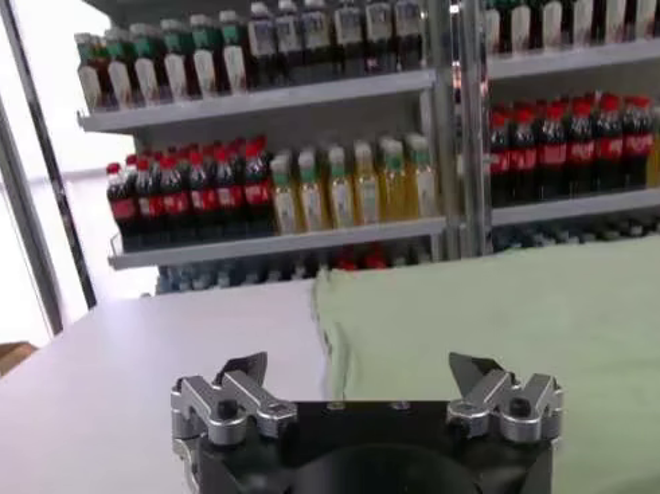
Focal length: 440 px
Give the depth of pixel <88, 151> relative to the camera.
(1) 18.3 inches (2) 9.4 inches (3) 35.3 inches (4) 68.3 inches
4
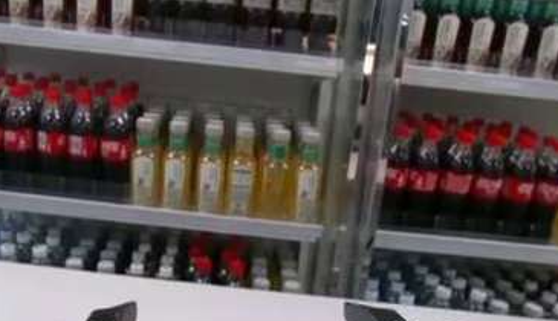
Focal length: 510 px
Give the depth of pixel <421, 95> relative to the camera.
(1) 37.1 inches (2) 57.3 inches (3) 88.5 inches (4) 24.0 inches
2
